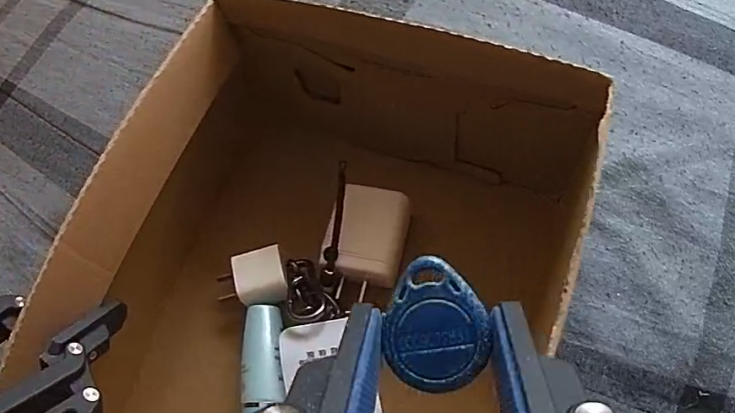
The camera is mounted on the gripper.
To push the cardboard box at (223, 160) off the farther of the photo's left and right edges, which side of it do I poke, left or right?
left
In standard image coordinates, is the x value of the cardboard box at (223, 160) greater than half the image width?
no
